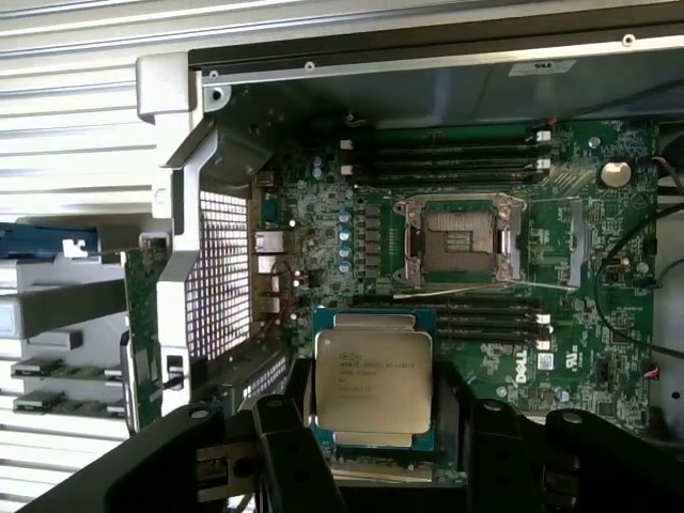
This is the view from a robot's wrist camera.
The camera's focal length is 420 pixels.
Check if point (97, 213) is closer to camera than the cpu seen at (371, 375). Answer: no
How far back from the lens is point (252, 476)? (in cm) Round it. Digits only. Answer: 10
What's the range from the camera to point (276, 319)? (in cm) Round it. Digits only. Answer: 36
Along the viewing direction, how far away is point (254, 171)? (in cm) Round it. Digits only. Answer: 31
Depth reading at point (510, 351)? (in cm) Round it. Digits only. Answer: 34
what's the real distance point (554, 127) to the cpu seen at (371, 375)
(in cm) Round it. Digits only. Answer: 28
